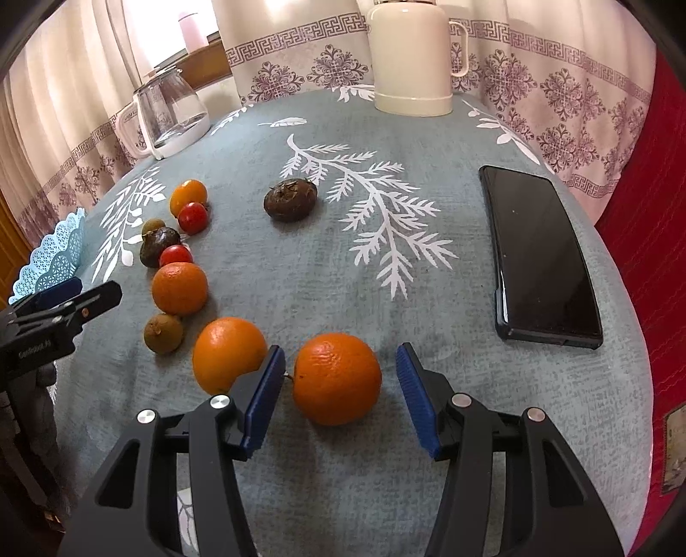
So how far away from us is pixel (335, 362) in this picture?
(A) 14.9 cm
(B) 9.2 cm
B
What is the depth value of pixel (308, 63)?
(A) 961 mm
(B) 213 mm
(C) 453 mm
C
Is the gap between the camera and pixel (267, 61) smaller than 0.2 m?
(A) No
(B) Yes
A
